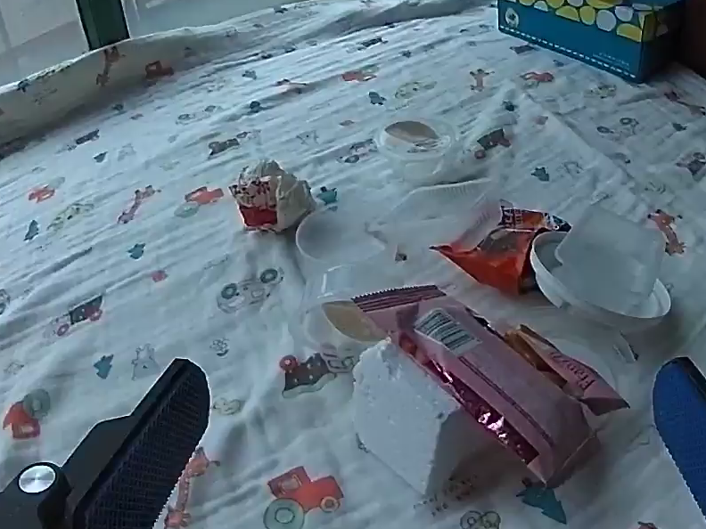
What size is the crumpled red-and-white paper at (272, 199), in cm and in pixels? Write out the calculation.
Actual span ≈ 5.4 cm
Endpoints: (255, 165), (288, 230)
Span in the image = √((288 - 255)² + (230 - 165)²) = 73 px
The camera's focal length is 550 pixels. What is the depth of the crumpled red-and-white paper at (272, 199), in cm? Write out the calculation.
Depth = focal length × actual span / span in the image = 550 × 5.4 / 73 = 40.7 cm
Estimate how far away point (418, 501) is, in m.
0.25
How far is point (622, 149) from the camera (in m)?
0.48
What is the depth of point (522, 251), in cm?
33.9
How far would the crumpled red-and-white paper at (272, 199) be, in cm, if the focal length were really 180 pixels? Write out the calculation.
Depth = focal length × actual span / span in the image = 180 × 5.4 / 73 = 13.3 cm
